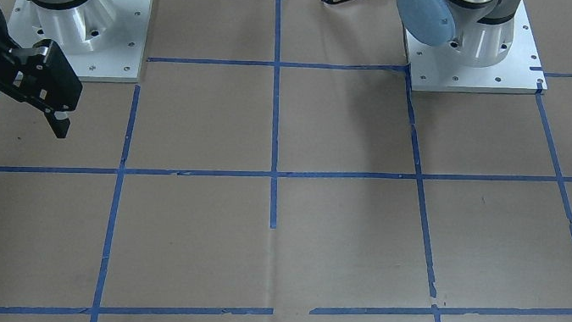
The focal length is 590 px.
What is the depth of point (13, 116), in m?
0.998
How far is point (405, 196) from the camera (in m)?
0.961
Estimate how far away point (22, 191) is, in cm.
93.6
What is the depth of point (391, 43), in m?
1.137
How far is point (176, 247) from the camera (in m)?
0.899
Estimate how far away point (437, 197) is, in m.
0.962
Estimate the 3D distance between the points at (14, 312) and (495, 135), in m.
0.816
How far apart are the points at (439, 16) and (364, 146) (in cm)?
24.1
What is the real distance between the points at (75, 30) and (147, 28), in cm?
13.1
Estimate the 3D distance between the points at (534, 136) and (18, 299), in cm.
87.1
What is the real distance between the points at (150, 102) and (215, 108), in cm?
11.5
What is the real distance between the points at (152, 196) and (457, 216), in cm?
48.6
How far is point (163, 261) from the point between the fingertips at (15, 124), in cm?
36.1
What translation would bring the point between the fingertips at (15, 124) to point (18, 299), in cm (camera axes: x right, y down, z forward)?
-14.0, 20.3, 27.9
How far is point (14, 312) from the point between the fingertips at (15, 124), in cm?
37.3
